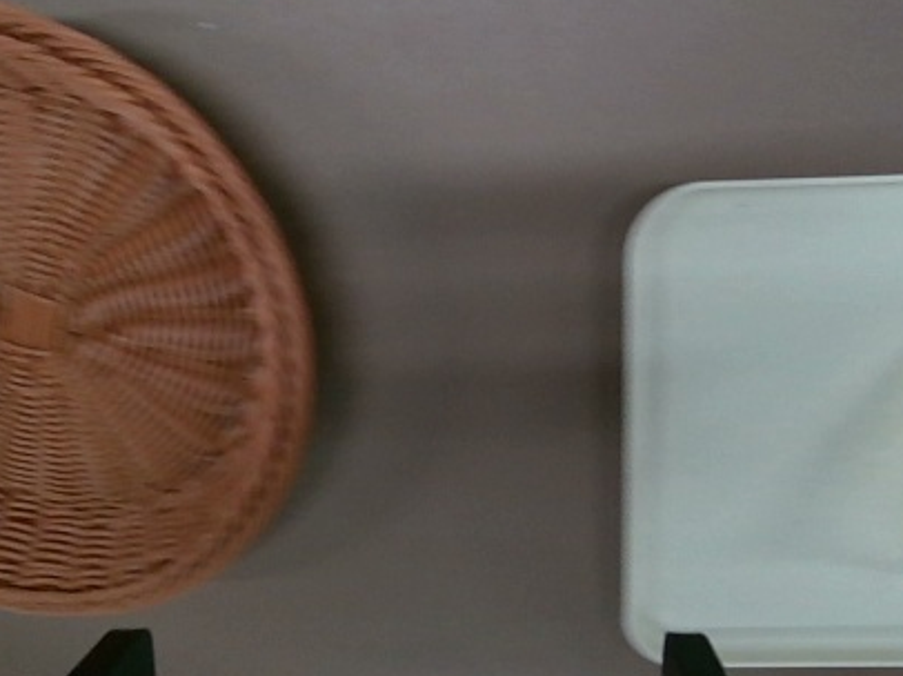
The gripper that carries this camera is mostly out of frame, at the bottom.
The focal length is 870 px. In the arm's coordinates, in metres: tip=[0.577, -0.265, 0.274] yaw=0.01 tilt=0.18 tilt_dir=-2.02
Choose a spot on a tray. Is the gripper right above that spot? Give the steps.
Tray: pixel (763, 423)
Going straight down, the gripper lands at: (494, 297)
Offset right in the picture ≈ 0.134 m
Offset up in the picture ≈ -0.064 m
Picture right, in the arm's axes = (cos(yaw), sin(yaw)) = (cos(0.01), sin(0.01)) = (1.000, 0.010)
Picture up, in the arm's axes = (-sin(yaw), cos(yaw)) = (-0.010, 1.000)
Move = offset right * picture right + offset up * picture up = 0.134 * (1.000, 0.010) + (-0.064) * (-0.010, 1.000) = (0.135, -0.063) m
Target = tip + move = (0.577, -0.265) + (0.135, -0.063) = (0.712, -0.328) m
Length of the move = sqrt(0.135^2 + (-0.063)^2) = 0.149 m
Lined up (within 0.02 m)? 0.149 >= 0.02, so no
